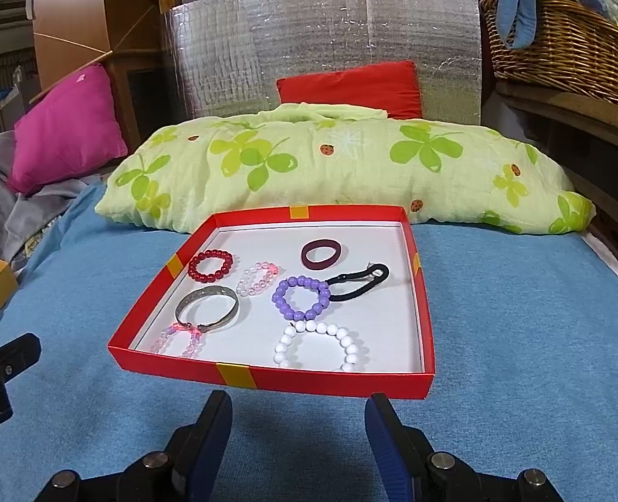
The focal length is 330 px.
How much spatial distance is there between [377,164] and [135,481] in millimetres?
423

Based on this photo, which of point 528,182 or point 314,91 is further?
point 314,91

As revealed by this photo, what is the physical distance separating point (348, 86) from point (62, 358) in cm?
92.0

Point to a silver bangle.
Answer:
(208, 307)

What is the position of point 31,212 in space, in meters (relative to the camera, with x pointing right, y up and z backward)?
(-0.655, 0.133, -0.568)

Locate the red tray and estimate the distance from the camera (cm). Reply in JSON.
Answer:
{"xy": [421, 310], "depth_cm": 25.9}

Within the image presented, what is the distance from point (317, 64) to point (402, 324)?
912 mm

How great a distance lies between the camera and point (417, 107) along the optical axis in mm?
835

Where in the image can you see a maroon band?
[321, 254]

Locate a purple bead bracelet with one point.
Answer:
(301, 296)

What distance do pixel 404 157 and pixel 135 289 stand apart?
38.5cm

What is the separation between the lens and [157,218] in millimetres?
484

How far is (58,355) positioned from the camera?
0.270 m

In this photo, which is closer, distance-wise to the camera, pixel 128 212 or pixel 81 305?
pixel 81 305

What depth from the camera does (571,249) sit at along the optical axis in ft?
1.225

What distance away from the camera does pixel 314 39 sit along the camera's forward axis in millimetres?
855

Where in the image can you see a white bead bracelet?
[321,344]

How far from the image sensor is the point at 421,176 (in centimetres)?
40.1

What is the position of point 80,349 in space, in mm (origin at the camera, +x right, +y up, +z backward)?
(-249, -95, -277)

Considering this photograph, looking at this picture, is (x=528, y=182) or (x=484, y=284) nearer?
(x=484, y=284)

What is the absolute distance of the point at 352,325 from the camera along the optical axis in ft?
0.885

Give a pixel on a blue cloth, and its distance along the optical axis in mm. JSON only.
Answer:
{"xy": [527, 341], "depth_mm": 238}

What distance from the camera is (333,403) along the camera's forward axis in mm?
208
